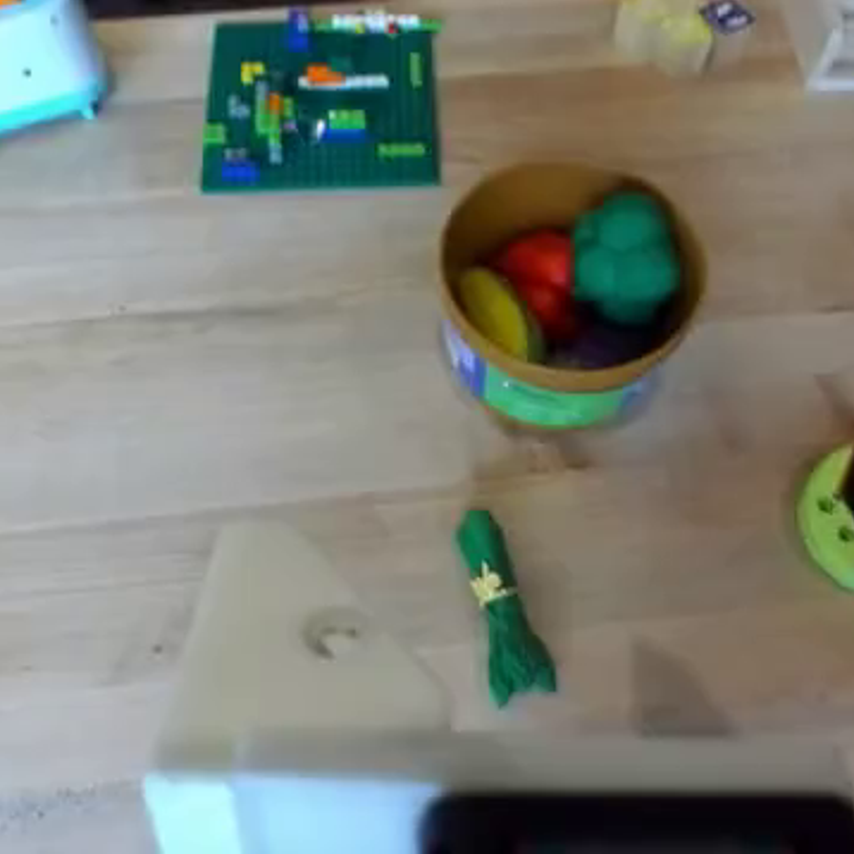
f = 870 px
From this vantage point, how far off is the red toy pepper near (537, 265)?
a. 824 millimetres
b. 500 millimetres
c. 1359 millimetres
b
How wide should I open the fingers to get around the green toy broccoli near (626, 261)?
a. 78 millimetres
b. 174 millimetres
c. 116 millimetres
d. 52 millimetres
d
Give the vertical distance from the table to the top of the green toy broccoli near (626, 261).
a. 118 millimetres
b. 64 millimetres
a
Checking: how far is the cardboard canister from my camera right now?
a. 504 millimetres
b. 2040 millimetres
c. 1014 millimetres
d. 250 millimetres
a
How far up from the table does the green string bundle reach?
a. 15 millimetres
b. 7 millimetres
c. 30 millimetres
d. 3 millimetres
c
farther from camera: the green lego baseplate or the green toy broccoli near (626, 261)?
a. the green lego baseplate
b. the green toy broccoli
a
